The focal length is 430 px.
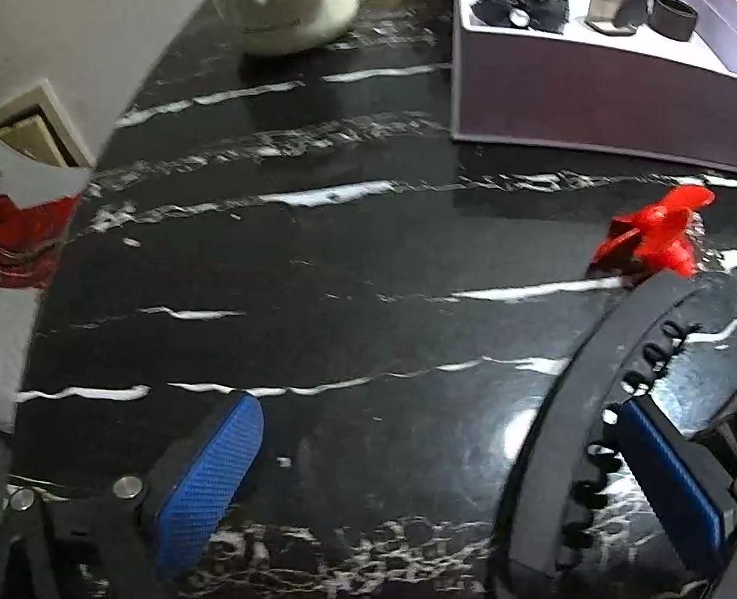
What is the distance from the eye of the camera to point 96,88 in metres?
0.595

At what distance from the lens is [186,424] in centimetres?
13.9

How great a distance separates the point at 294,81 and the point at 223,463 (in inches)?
8.57

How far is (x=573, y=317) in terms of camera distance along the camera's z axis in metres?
0.140

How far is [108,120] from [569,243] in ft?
2.704

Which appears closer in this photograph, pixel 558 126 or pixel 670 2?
pixel 558 126

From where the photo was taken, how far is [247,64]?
253 millimetres

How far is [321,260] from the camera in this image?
0.542 ft

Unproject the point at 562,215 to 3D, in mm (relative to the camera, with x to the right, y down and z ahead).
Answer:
(79, -34, 162)

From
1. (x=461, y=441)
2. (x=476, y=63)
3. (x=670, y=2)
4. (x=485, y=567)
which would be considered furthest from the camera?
(x=670, y=2)

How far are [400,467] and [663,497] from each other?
0.249 feet

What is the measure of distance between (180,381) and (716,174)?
267mm

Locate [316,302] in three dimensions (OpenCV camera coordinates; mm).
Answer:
(-19, 1, 157)

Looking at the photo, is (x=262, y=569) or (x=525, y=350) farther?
(x=525, y=350)

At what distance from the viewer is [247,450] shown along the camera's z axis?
0.349 feet

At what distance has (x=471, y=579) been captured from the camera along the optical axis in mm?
104

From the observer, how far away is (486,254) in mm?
157

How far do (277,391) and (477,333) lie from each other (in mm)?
70

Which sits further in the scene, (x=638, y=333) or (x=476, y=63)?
(x=476, y=63)

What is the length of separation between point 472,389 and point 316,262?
0.246 ft

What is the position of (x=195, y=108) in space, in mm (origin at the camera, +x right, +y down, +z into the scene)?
(-111, -115, 235)

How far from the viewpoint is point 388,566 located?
0.110 metres

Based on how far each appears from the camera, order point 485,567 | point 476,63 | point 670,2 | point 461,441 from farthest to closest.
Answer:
point 670,2
point 476,63
point 461,441
point 485,567
